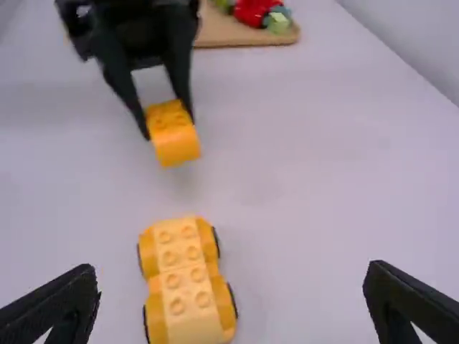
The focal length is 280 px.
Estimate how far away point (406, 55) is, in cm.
49.5
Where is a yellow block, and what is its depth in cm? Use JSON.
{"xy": [171, 128], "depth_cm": 20.5}
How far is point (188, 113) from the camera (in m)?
0.220
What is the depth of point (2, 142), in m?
0.296
